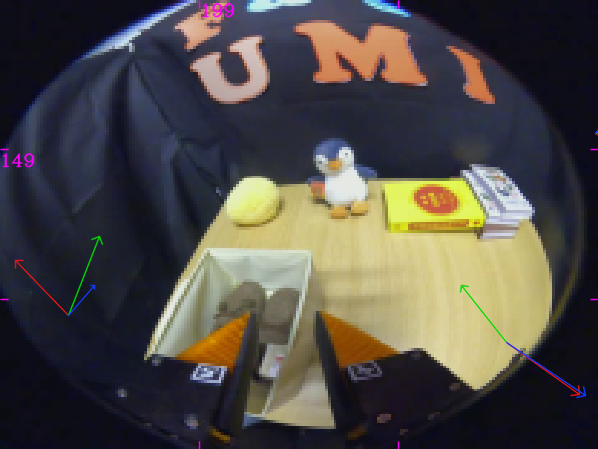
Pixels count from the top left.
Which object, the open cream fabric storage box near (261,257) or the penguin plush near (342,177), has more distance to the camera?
the penguin plush
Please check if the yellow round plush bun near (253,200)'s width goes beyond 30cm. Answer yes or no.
no
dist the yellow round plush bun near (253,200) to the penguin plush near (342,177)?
24.5cm
